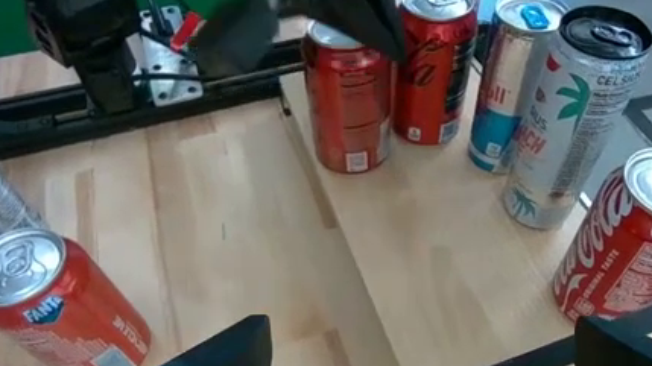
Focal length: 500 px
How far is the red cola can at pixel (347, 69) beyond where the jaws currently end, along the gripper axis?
Approximately 10.6 in
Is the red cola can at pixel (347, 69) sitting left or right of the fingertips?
Left
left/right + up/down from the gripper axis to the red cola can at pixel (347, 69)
1.5 in left / 2.2 in up
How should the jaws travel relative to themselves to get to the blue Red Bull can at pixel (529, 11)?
3.3 in right / 3.7 in up / 10.8 in forward
